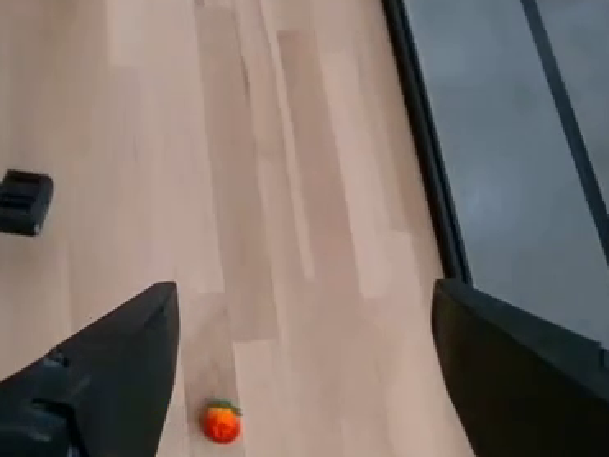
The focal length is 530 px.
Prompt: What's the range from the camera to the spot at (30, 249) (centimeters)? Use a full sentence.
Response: Relative to the camera, the spot at (30, 249) sits at a depth of 45.0 centimeters.

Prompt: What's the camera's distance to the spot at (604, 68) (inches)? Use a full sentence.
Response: Measured from the camera, the spot at (604, 68) is 86.4 inches away.

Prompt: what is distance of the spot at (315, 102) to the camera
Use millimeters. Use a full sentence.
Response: Looking through the camera, the spot at (315, 102) is about 600 millimeters away.

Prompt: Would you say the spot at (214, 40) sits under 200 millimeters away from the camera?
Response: no

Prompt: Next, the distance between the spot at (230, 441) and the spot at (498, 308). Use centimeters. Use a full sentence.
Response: The spot at (230, 441) and the spot at (498, 308) sit about 39.8 centimeters from each other.

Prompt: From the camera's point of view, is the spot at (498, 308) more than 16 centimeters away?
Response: no

